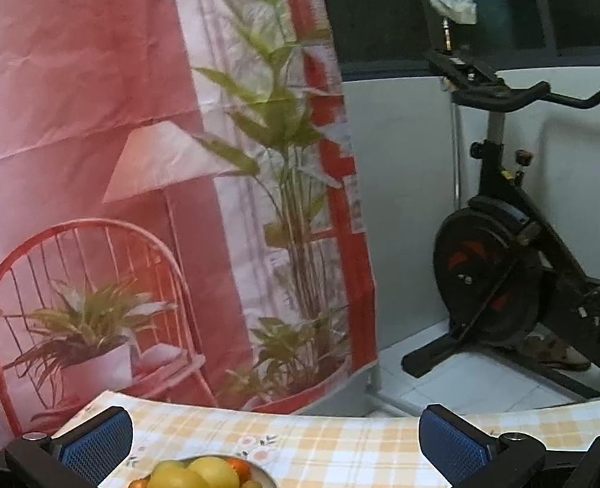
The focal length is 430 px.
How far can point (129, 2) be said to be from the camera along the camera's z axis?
0.70m

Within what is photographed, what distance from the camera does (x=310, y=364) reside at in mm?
1062

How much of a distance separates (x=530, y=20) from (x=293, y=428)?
162.4 cm

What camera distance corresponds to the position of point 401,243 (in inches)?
62.14

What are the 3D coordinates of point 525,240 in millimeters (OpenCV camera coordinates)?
(652, -27, 1156)

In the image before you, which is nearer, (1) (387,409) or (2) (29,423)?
(2) (29,423)

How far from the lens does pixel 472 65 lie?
1235mm

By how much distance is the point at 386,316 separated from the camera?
159.4 centimetres

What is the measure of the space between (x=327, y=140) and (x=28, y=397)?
0.85 m

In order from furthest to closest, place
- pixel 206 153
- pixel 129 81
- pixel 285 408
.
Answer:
pixel 285 408
pixel 206 153
pixel 129 81

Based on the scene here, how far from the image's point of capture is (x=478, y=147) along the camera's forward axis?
4.152 ft

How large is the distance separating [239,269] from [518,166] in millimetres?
931

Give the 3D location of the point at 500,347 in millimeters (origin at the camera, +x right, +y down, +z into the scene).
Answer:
(701, 337, 1387)

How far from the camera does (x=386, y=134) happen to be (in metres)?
1.49

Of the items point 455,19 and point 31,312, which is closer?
point 31,312

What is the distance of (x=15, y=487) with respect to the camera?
66 mm

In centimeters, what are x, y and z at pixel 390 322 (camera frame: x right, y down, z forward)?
(34.1, 29.0, 161.0)

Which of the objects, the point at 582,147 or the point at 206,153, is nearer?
the point at 206,153

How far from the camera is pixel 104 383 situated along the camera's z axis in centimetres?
75.0

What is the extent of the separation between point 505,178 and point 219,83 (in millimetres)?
857

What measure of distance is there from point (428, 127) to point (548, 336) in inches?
34.16

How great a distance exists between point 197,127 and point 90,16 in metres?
0.31

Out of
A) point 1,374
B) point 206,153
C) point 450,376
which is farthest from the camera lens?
point 450,376
